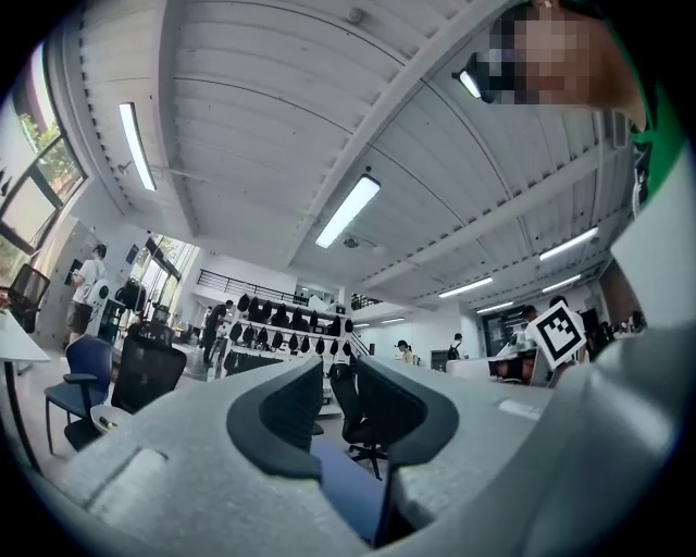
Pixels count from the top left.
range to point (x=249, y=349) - 7 feet.
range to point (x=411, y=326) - 18 feet.
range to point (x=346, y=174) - 5 feet.
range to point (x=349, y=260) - 11 feet.
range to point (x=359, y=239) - 8 feet.
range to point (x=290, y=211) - 7 feet.
